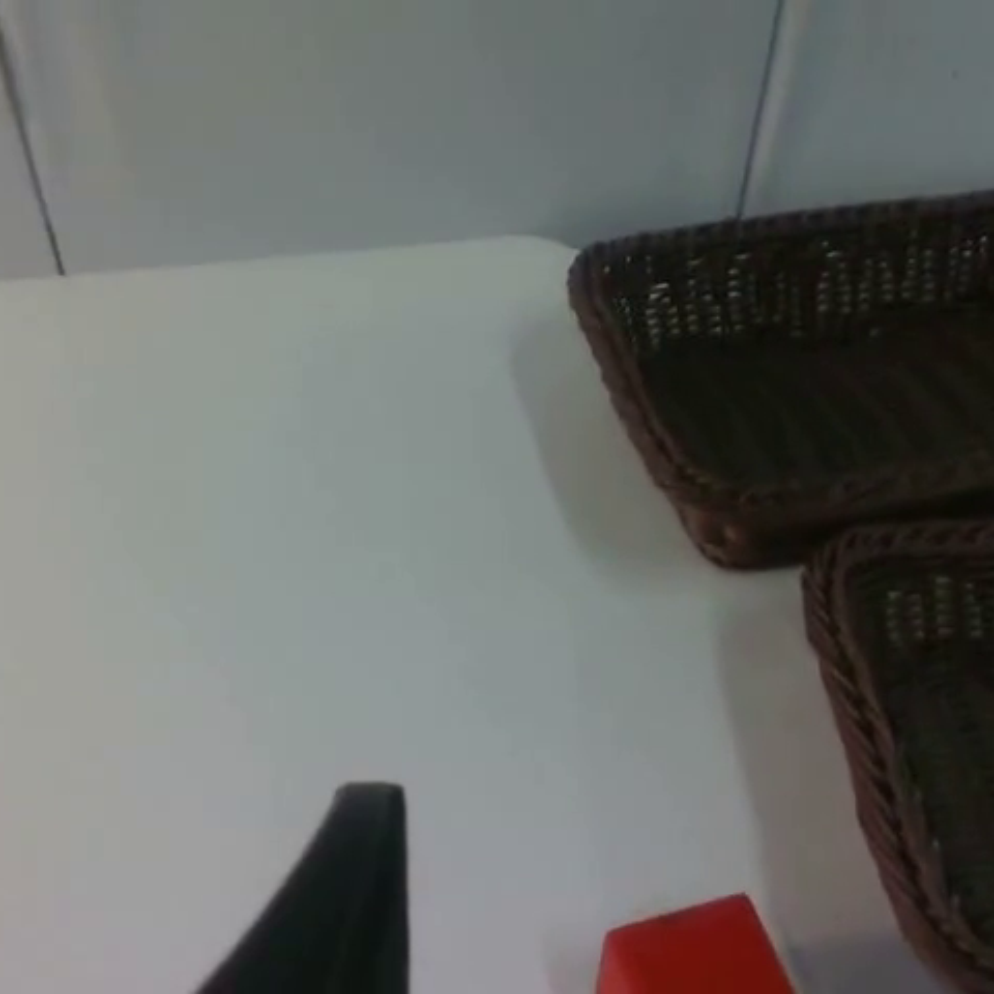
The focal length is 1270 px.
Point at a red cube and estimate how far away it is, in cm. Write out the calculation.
Location: (694, 953)
Edges: (603, 943), (773, 943)
Span in the image = 773 - 603 = 170 px
Real span ~ 5.2 cm
Depth = focal length * real span / span in the image = 1270 * 5.2 / 170 = 38.8 cm
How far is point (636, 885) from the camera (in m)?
0.458
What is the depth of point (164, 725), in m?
0.503
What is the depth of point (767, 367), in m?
0.634
